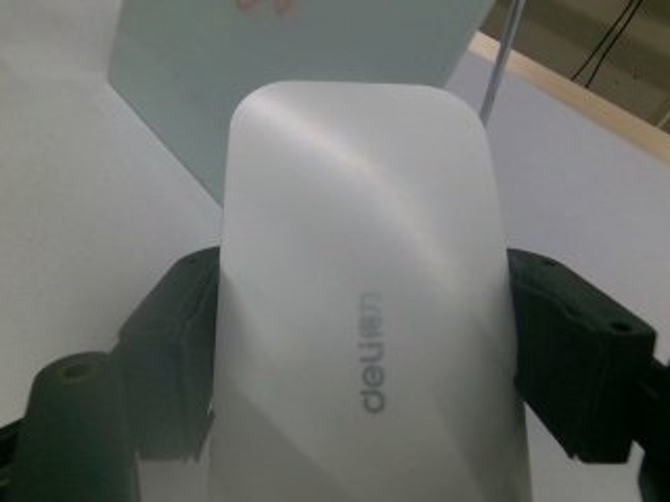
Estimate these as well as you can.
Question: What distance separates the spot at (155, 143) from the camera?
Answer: 0.261 m

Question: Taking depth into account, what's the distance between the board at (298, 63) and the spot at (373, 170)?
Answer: 0.118 m

